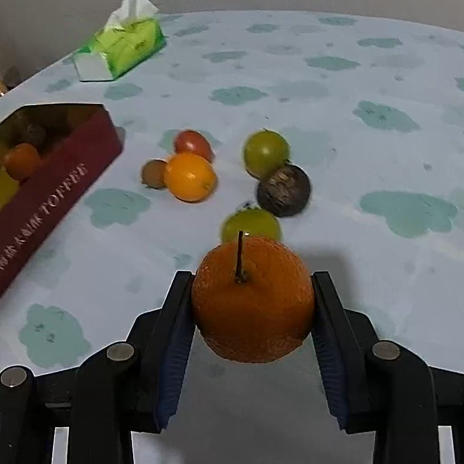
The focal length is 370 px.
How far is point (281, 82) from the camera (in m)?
0.41
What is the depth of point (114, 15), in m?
0.52
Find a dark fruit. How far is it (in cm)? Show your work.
Pixel: (285, 191)
Edges: (271, 173), (299, 212)
Size in the image = √((299 - 271)² + (212 - 173)²) = 48 px
Real size ≈ 3.2 cm
Distance = focal length · real size / size in the image = 370 · 3.2 / 48 = 24.7 cm
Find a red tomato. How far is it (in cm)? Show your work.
Pixel: (193, 142)
Edges: (175, 139), (211, 148)
Size in the image = √((211 - 175)² + (148 - 139)²) = 37 px
Real size ≈ 3.1 cm
Distance = focal length · real size / size in the image = 370 · 3.1 / 37 = 31.0 cm
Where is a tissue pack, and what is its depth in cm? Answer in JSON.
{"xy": [113, 51], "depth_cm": 49.5}
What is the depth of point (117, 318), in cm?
20.9
